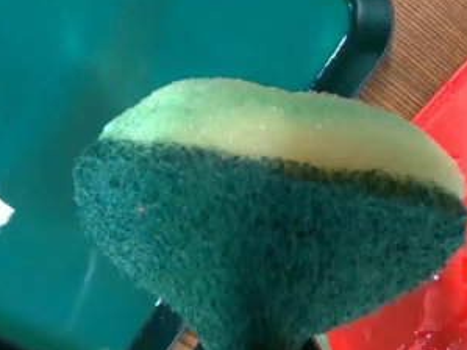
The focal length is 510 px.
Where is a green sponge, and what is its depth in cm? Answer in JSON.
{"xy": [267, 196], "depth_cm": 6.9}
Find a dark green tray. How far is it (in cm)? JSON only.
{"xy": [3, 30], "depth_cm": 22.8}
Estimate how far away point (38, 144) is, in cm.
24.6
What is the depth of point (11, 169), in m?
0.25
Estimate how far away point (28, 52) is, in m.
0.23
